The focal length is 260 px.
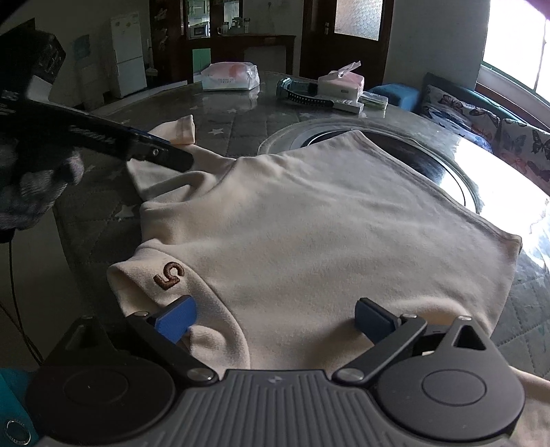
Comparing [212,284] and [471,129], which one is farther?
[471,129]

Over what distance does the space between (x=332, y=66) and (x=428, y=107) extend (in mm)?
1194

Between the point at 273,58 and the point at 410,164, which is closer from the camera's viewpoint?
the point at 410,164

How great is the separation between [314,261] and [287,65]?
2.67 meters

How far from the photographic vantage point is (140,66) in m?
2.94

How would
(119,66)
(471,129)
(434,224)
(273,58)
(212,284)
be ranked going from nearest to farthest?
1. (212,284)
2. (434,224)
3. (471,129)
4. (273,58)
5. (119,66)

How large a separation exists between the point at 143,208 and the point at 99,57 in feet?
14.52

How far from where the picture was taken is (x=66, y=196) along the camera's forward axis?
0.24 m

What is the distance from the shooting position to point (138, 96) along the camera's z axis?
294.7 centimetres

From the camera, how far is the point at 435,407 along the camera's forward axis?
36 millimetres

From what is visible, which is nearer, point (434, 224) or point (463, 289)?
point (463, 289)

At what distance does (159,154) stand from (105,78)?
14.547ft

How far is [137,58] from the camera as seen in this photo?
2788 mm

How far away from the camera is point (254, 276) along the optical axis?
0.17 m

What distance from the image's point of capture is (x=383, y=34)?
152.9cm

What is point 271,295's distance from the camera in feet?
0.54

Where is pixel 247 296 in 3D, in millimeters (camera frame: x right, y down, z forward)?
(-18, 38, 163)

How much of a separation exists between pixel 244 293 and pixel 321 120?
13.40 inches

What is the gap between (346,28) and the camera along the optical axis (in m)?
1.82

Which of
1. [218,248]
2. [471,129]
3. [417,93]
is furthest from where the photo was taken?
[417,93]

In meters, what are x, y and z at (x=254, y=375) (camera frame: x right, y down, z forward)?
(-0.005, 0.032, 0.053)

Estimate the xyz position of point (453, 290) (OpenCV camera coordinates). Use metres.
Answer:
(0.143, 0.042, 0.165)

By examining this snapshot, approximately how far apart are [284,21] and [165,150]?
268.8cm
